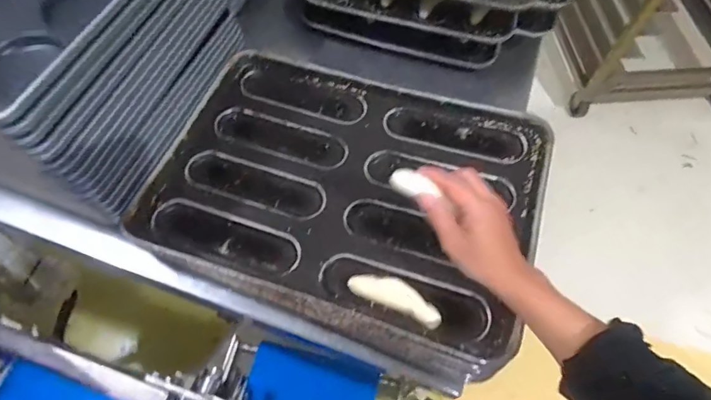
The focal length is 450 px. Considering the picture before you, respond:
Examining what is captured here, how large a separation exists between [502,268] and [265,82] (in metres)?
0.510

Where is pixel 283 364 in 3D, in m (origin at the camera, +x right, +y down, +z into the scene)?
(-0.118, 0.269, 0.738)

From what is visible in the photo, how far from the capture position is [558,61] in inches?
79.05

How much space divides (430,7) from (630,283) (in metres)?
1.441

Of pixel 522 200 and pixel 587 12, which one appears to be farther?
pixel 587 12

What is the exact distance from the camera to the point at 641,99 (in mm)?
1992

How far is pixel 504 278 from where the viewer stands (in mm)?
438

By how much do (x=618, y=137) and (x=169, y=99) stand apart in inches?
77.49

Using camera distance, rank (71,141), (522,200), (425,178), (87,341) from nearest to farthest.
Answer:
(425,178)
(71,141)
(522,200)
(87,341)

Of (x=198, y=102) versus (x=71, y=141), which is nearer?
(x=71, y=141)

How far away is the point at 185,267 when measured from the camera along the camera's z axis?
0.592 metres

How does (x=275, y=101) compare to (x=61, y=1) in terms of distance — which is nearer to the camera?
(x=61, y=1)

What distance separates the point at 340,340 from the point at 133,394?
0.325m

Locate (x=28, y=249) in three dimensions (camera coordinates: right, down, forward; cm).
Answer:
(-72.9, 11.1, 99.5)

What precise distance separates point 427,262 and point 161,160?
1.332 feet

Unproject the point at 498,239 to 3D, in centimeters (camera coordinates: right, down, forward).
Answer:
(14.0, 3.8, 44.4)

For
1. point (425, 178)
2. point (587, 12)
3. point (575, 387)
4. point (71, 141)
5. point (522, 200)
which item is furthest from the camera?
point (587, 12)

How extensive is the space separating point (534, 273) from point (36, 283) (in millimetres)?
1076

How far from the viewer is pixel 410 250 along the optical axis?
23.52 inches

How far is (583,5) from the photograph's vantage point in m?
1.976

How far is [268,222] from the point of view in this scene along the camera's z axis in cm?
62.5

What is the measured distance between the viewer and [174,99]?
0.656m

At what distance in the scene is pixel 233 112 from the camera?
726 millimetres
